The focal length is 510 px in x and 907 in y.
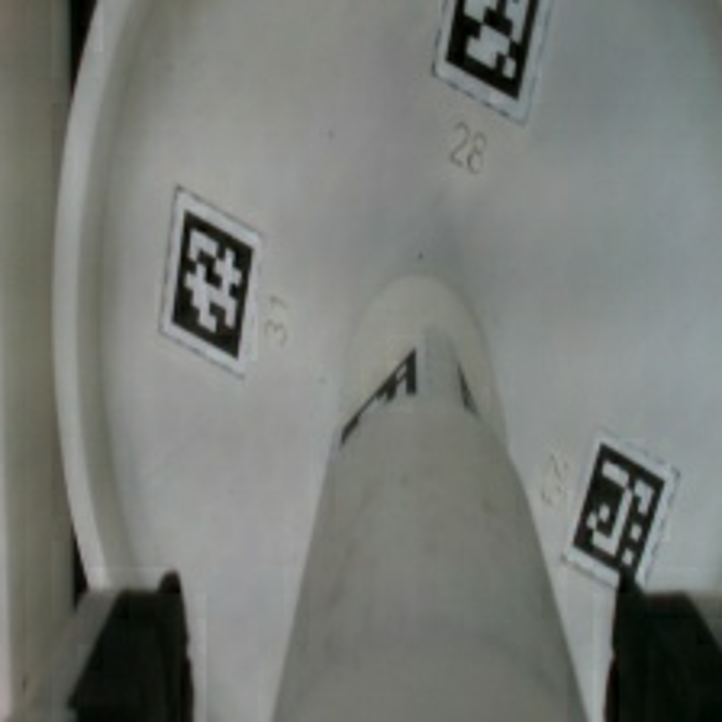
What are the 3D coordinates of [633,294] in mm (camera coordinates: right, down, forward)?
(74, -9, 142)

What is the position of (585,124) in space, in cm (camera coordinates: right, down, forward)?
(5.8, -3.5, 13.6)

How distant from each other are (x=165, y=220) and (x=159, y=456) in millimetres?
42

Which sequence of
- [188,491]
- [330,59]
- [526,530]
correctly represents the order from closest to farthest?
[526,530], [330,59], [188,491]

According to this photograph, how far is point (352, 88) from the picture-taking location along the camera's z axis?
5.46 inches

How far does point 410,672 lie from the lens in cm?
5.2

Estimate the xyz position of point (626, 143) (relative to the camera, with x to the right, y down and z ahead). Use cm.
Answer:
(6.9, -3.2, 13.6)

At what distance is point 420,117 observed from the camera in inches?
5.46

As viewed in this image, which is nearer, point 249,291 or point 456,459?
point 456,459

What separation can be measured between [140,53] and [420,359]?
9.5 centimetres

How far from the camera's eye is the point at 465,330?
0.14m

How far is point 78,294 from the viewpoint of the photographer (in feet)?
0.47

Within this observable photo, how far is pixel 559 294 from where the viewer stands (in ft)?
0.47

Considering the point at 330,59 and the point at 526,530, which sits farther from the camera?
the point at 330,59

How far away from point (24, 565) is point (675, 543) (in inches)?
7.46

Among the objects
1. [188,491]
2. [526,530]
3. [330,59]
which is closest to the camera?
[526,530]

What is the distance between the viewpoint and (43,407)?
146 millimetres

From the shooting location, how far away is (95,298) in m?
0.15

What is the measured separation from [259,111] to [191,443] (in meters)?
0.06

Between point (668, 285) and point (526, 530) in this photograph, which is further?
point (668, 285)

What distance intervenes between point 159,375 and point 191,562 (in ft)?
0.12

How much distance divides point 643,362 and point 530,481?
0.120 feet

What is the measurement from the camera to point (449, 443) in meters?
0.08
